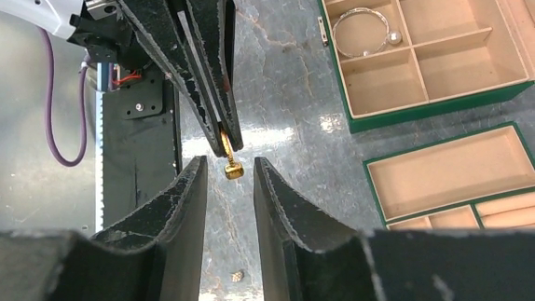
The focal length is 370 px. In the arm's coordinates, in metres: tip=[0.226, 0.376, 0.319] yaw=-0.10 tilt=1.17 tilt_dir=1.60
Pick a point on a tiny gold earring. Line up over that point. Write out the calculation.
Tiny gold earring: pixel (234, 168)
Where the gripper would land: (231, 166)
Offset right in the picture ≈ 0.001 m
Offset up in the picture ≈ -0.001 m
Picture right, in the arm's axes = (cos(yaw), sin(yaw)) = (cos(-0.10), sin(-0.10)) = (0.995, -0.100)
Picture up, in the arm's axes = (-sin(yaw), cos(yaw)) = (0.100, 0.995)
Move = offset right * picture right + offset up * picture up = 0.001 * (0.995, -0.100) + (-0.001) * (0.100, 0.995) = (0.001, -0.001) m
Goal = tip + move = (0.226, 0.376) + (0.001, -0.001) = (0.227, 0.375) m
Distance to move = sqrt(0.001^2 + (-0.001)^2) = 0.001 m
Already lined up (within 0.02 m)? 0.001 < 0.02, so yes
